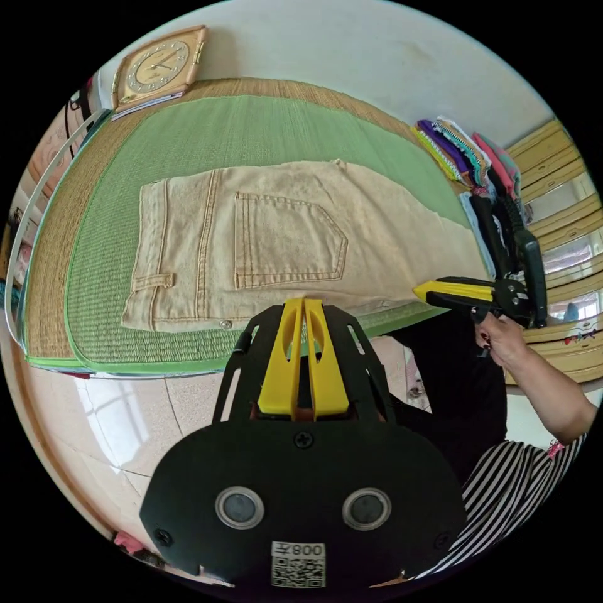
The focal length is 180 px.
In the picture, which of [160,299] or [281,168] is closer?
[160,299]

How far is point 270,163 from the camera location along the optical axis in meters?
0.354

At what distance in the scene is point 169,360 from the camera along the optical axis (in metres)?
0.230

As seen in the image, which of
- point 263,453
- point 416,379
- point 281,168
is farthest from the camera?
point 416,379

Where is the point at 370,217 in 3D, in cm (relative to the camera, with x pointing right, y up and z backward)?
(16.0, 22.1, -38.3)

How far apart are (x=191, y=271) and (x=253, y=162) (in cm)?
31.9

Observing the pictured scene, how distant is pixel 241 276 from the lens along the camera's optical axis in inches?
10.80

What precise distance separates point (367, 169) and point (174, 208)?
50.3 centimetres

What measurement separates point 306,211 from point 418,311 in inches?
13.72

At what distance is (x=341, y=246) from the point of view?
346 millimetres

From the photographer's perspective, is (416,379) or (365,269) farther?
(416,379)

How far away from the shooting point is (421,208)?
460 millimetres

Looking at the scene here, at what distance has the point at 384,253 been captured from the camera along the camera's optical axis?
383 millimetres

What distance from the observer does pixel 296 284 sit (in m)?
0.301

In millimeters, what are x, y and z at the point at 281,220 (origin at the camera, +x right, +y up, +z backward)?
(-46, 167, -315)

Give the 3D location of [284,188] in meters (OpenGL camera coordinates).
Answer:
(-0.044, 0.257, -0.329)

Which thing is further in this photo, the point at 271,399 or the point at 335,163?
the point at 335,163

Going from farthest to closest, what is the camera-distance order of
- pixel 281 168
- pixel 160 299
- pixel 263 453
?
pixel 281 168 → pixel 160 299 → pixel 263 453

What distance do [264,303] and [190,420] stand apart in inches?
46.15

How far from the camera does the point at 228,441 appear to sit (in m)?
0.045

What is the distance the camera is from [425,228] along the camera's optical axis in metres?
0.448

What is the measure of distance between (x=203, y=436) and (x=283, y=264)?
283 millimetres

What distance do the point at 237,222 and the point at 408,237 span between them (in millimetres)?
429
